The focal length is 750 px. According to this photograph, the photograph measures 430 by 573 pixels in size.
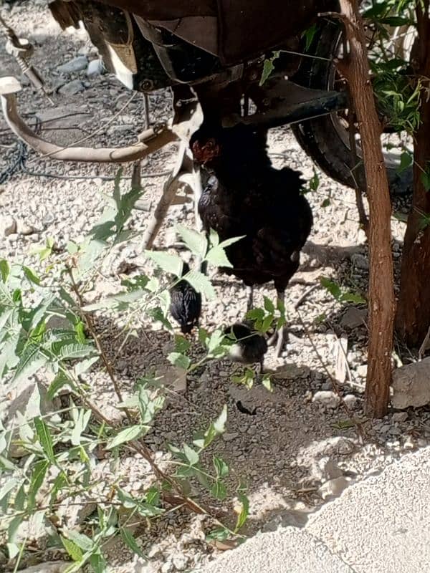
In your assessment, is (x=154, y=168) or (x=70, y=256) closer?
(x=70, y=256)

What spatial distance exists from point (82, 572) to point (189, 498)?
31cm

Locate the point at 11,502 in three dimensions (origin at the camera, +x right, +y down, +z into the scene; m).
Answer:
(-0.49, 0.52, 1.81)

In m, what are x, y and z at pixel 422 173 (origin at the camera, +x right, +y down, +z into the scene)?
(0.55, -0.30, 1.97)

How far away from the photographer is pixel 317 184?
2172 mm

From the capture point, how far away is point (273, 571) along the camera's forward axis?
4.94ft

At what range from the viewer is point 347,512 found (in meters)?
1.64

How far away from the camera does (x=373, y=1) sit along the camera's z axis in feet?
6.04

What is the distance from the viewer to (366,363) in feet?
7.64

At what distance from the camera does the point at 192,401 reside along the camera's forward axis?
7.46ft

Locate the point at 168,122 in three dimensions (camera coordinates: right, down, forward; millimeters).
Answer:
(-148, -520, 2361)

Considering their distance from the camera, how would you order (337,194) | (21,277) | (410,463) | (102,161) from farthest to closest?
(337,194)
(102,161)
(410,463)
(21,277)

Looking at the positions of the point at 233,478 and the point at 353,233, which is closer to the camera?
the point at 233,478

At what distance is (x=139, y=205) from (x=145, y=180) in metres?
0.29

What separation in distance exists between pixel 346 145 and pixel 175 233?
76cm

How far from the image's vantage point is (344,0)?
1505mm

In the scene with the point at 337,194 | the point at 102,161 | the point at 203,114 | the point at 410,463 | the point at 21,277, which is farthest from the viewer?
the point at 337,194

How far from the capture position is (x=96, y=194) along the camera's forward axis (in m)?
3.17

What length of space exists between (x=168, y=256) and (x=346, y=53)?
60 centimetres

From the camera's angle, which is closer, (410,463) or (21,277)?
(21,277)

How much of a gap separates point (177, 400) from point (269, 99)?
934mm

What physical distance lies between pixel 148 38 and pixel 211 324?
1068 millimetres

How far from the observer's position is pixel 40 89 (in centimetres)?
375
